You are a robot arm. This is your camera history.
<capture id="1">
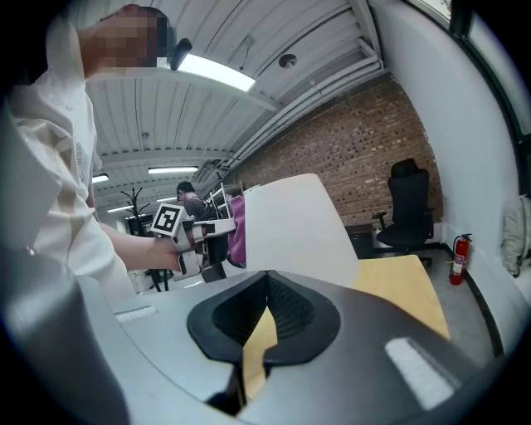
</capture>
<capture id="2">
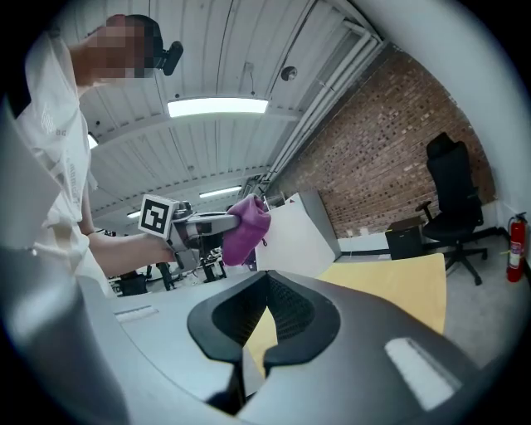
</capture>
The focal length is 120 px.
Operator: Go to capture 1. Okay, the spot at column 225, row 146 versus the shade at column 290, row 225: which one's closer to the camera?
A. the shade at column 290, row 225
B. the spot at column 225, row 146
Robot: A
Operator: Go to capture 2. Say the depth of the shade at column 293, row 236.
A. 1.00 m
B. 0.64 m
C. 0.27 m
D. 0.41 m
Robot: C
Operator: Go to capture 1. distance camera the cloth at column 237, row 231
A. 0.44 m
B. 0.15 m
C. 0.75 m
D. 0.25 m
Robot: D
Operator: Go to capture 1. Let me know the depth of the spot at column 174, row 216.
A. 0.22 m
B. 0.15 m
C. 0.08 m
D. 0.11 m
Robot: A
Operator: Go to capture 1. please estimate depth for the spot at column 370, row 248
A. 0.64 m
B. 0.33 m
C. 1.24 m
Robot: C
